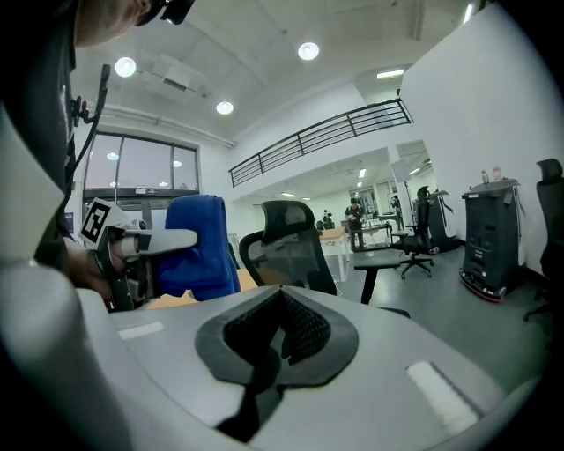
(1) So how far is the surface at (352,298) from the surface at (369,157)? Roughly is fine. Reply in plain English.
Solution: The distance of the surface at (352,298) from the surface at (369,157) is about 3.5 m.
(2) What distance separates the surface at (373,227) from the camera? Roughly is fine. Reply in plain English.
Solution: The z-distance from the camera to the surface at (373,227) is 2.8 m.
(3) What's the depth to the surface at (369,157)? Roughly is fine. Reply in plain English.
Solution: Looking through the camera, the surface at (369,157) is about 3.0 m away.
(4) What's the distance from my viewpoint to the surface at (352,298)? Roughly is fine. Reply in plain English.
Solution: The distance between the camera and the surface at (352,298) comes out to 1.4 m.
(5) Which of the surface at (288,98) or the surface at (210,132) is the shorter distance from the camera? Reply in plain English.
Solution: Of the surface at (288,98) and the surface at (210,132), the camera is closer to the surface at (288,98).
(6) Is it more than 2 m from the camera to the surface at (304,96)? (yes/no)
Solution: Yes
